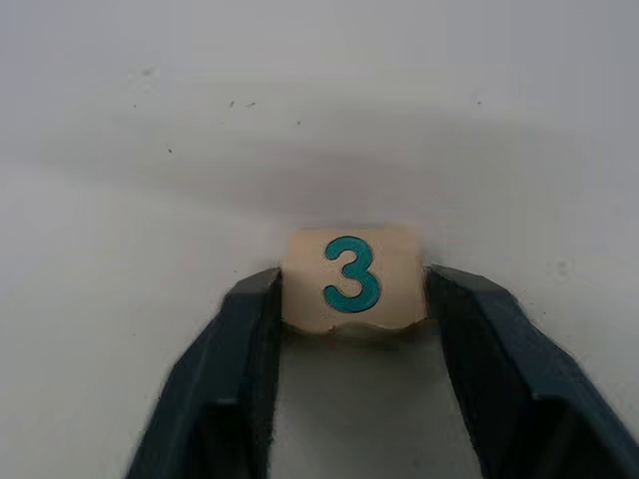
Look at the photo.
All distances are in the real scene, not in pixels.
I want to know how far the spot at pixel <416, 208> is from the spot at pixel <260, 160>. No need to be exact. -> Close to 5cm.
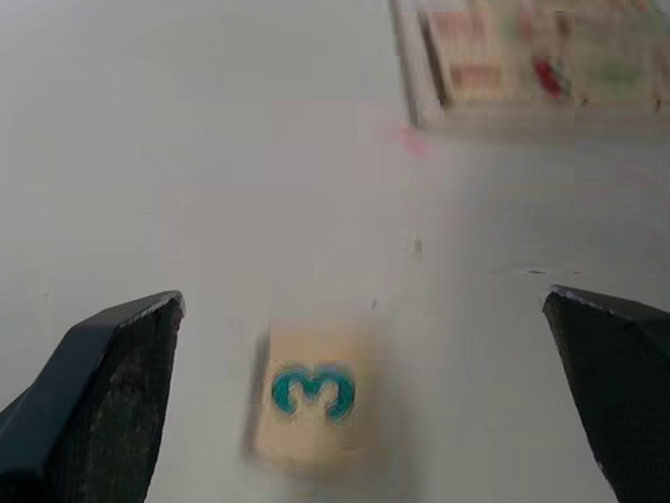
I want to know how far the spot at pixel <354, 446> is from the spot at pixel <412, 399>. No need to be exact. -> Close to 2cm.
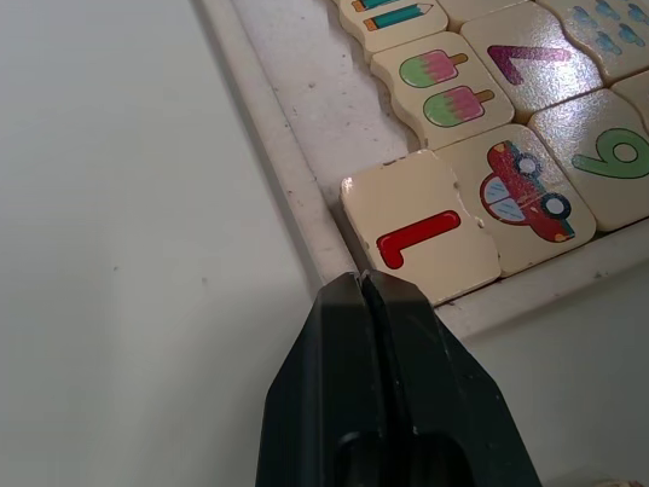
I want to know how far the spot at pixel <155, 140> is from the spot at pixel <444, 287>. No need to be exact. -> Close to 8cm.
